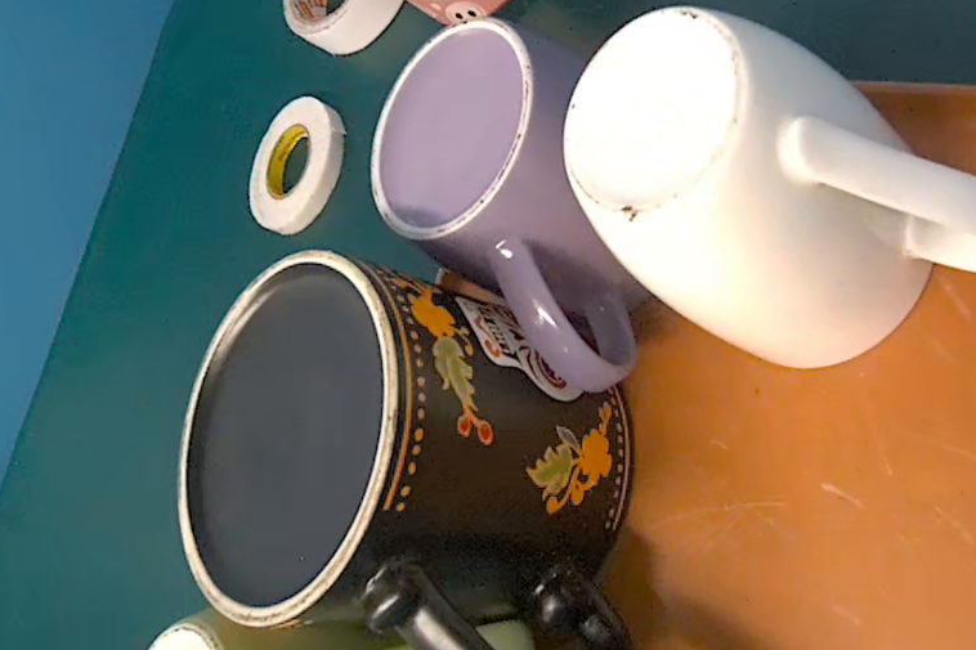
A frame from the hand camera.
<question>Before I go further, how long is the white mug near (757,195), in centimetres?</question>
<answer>11.5</answer>
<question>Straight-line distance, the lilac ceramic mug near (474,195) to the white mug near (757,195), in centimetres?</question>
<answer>10.0</answer>
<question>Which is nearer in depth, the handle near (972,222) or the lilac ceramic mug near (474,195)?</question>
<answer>handle</answer>
